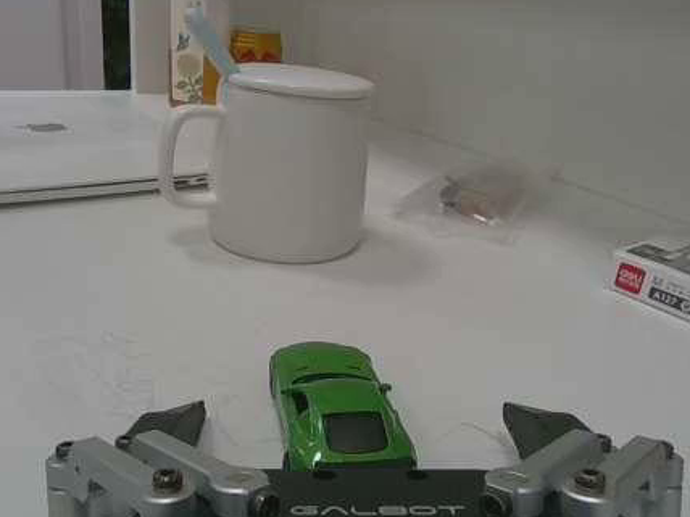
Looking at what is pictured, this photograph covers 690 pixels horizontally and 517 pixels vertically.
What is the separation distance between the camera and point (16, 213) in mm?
376

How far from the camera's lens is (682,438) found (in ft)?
0.79

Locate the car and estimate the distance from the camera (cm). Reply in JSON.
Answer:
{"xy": [336, 401], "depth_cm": 19.7}

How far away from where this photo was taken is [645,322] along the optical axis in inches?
13.00

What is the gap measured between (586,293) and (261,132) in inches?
7.83

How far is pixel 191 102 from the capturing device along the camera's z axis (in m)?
0.72

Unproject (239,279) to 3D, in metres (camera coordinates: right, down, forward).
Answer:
(-0.055, 0.011, 0.325)

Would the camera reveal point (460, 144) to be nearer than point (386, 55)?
Yes

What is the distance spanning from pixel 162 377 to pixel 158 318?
0.05 metres

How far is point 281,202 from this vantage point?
336 millimetres

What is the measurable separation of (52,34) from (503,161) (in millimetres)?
2159

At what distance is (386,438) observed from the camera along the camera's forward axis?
18.8 cm

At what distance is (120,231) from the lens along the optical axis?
36.9 cm

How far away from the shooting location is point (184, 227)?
0.38 metres

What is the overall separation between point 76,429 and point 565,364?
0.20m

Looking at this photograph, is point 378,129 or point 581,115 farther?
point 378,129

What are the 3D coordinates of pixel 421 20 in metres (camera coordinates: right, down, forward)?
(0.085, -0.266, 0.710)

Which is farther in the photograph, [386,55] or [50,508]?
[386,55]
